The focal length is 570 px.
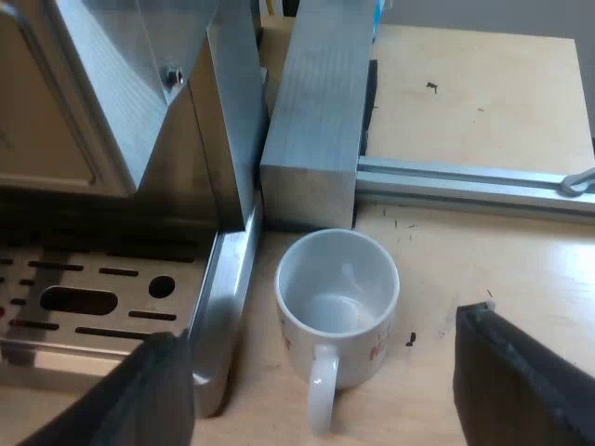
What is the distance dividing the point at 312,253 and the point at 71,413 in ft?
1.064

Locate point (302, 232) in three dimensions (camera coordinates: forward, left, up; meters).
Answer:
(0.509, 0.003, 0.000)

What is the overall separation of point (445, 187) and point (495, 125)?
0.127 meters

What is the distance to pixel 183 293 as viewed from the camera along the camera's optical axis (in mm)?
410

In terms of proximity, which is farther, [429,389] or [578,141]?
[578,141]

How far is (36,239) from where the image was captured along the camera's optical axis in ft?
1.441

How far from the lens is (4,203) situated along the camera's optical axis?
0.453 m

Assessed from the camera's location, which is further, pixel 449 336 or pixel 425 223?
pixel 425 223

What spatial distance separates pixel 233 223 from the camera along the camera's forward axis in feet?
1.448

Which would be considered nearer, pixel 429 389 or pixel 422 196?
pixel 429 389

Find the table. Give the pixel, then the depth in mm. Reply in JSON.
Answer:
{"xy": [483, 252], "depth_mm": 492}

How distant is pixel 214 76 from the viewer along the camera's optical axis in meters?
0.344

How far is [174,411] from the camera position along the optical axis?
0.334 feet

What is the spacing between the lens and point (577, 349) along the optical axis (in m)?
0.441

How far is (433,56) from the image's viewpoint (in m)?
0.636

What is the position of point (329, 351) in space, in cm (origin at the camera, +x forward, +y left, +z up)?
(35.6, -1.5, -7.5)

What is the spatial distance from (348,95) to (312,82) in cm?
3.5

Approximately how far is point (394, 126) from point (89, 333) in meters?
0.350
